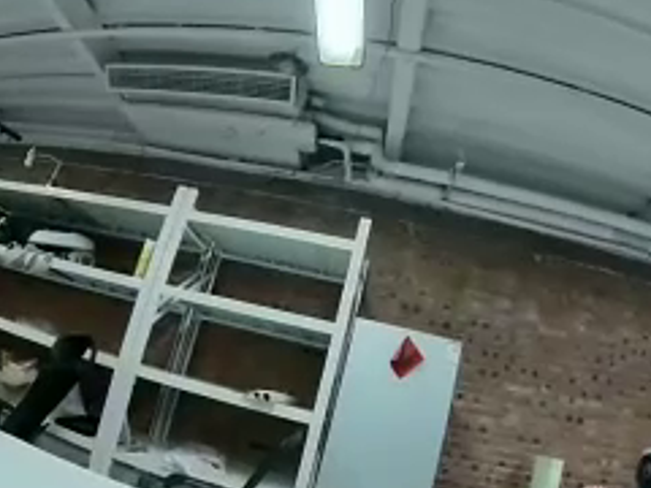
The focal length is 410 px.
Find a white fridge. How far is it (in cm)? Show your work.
Position in the image: (397, 380)
Edges: (335, 409), (443, 434)
Size in pixels = sqrt((443 - 335)^2 + (434 - 409)^2) = 111 px
Physical size ≈ 51.1 cm
Distance = focal length * physical size / size in pixels = 410 * 51.1 / 111 = 188.7 cm
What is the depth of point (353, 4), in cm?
133.9
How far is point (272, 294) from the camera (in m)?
2.608
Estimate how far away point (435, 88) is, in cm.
213.1
